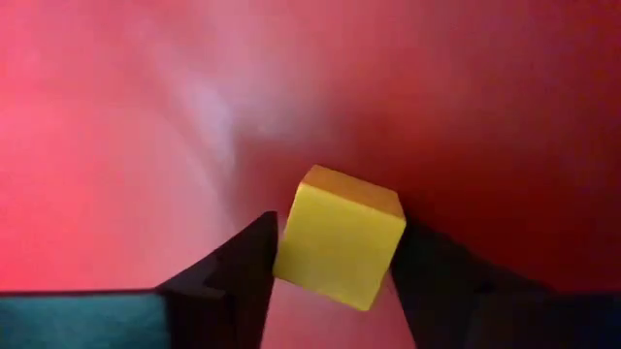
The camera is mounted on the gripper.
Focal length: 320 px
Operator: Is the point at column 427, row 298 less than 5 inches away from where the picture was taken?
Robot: Yep.
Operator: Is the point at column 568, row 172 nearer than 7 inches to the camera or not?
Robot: Yep.
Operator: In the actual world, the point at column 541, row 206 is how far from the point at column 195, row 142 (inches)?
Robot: About 4.8 inches apart.
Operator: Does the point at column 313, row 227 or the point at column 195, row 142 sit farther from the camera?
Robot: The point at column 195, row 142 is the farther one.
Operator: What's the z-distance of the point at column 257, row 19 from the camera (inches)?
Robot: The depth is 4.1 inches.
